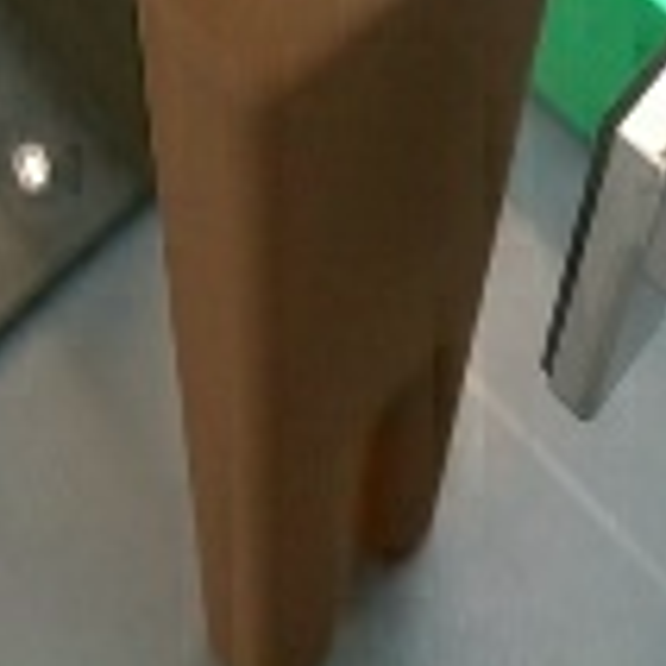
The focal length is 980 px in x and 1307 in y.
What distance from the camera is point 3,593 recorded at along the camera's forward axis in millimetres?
234

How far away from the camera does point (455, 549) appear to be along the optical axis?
0.244 m

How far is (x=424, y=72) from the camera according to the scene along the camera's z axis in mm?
121

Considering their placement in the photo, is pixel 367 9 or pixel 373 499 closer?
pixel 367 9

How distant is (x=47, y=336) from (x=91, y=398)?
0.020 m

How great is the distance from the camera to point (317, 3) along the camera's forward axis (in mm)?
105

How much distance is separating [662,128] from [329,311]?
49mm

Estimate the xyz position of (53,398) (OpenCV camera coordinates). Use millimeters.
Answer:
(-73, 13, 257)

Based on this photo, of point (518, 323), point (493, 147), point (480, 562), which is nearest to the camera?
point (493, 147)

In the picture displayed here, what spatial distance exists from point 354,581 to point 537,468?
53mm

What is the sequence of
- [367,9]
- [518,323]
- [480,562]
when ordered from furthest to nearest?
[518,323] → [480,562] → [367,9]

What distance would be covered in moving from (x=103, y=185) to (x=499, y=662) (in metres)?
0.145

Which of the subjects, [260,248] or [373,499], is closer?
[260,248]

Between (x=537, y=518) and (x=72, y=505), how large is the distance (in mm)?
116

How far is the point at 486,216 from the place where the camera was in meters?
0.163

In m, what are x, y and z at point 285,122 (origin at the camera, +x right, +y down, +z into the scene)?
(-0.005, -0.017, 0.104)

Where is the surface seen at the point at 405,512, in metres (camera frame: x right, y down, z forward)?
(0.017, 0.031, 0.226)

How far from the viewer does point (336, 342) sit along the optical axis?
0.466ft

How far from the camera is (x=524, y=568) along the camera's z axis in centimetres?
24.3

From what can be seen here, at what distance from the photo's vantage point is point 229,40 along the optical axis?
0.335ft

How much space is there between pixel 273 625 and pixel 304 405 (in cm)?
5.8

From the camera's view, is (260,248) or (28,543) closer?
(260,248)

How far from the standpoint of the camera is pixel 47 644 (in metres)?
0.229
